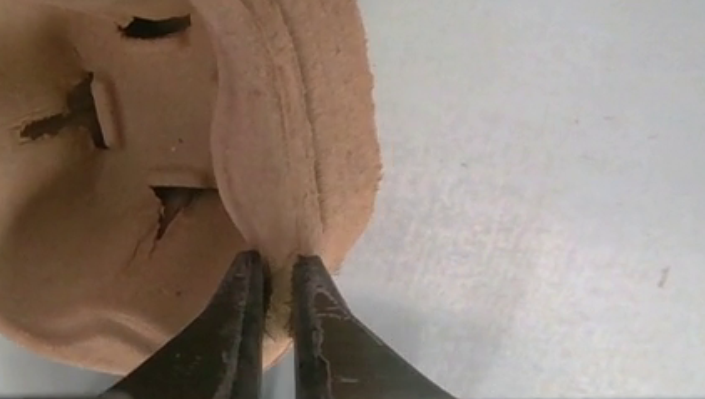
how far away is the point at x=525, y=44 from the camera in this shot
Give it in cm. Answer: 25.0 cm
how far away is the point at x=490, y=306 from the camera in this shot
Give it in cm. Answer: 31.1 cm
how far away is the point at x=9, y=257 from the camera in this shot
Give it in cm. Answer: 17.1 cm
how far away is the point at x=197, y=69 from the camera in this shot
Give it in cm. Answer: 17.3 cm
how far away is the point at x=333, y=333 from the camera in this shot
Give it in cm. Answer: 9.9 cm
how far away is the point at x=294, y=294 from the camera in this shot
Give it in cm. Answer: 11.6 cm
